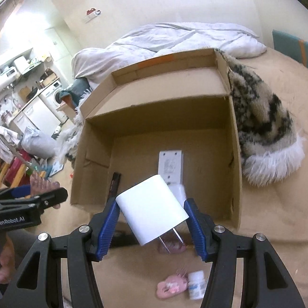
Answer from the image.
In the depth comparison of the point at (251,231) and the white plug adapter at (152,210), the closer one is the white plug adapter at (152,210).
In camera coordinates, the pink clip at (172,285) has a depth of 150 millimeters.
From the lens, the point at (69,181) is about 1178 millimeters away.
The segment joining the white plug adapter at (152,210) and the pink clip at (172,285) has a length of 170 millimeters.
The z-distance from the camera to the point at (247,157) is 228 millimeters.
